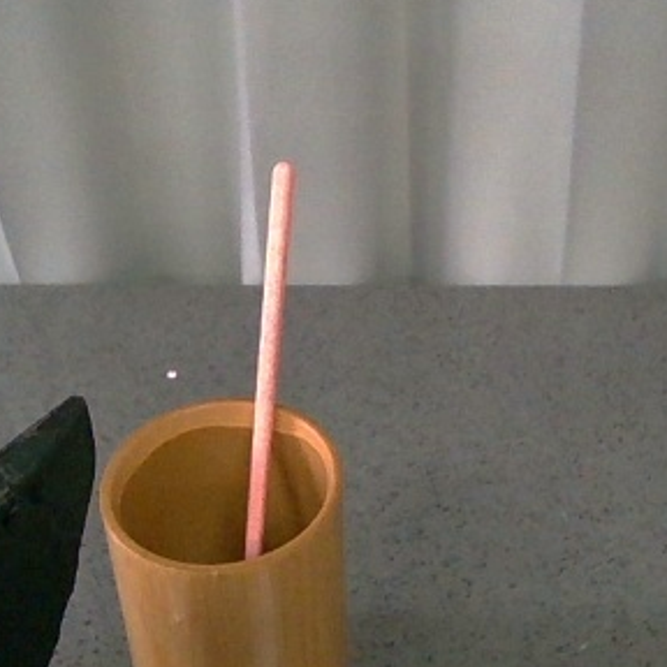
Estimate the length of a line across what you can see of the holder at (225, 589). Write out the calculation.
Real size ≈ 7.4 cm
Edges: (119, 585), (343, 578)
Apparent size = √((343 − 119)² + (585 − 578)²) = 224 px
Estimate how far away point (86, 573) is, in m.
0.428
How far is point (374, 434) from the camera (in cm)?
51.1
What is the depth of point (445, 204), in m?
0.628
